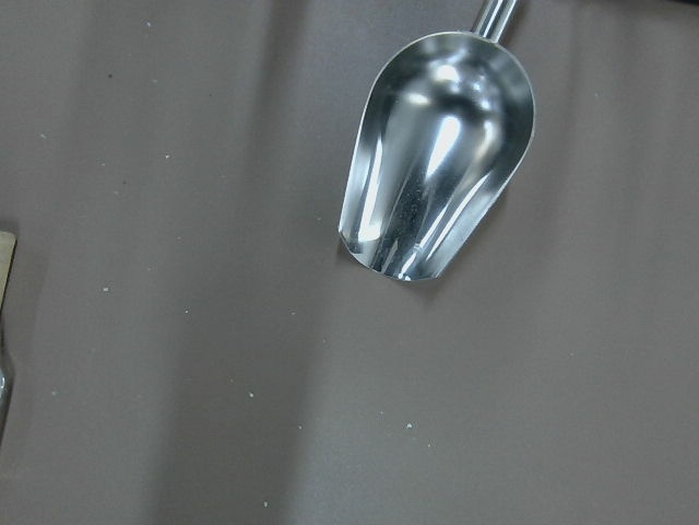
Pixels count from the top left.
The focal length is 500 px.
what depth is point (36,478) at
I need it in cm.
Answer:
33 cm
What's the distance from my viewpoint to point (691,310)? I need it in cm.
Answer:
33 cm
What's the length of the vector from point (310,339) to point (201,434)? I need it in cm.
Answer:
9 cm
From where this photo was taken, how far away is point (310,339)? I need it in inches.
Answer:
13 in
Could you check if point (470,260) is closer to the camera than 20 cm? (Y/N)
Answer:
N
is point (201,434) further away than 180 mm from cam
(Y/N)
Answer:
Y
